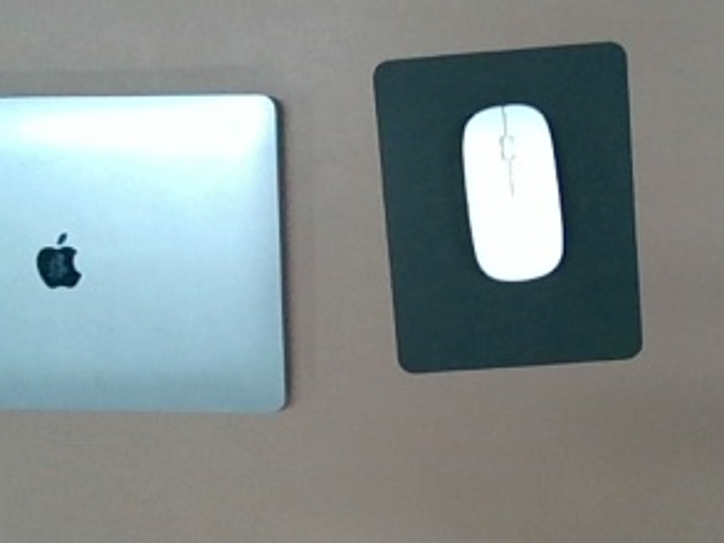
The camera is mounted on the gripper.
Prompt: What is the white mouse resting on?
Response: The white mouse is resting on a dark mouse pad.

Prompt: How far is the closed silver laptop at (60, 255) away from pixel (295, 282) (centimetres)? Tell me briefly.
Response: Straight line: 15.8 centimeters.

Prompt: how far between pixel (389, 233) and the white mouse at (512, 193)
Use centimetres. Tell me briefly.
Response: Around 9.0 centimeters.

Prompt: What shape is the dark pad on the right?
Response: It is a rectangle with rounded corners.

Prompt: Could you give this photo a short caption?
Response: Laptop and mouse on a brown surface

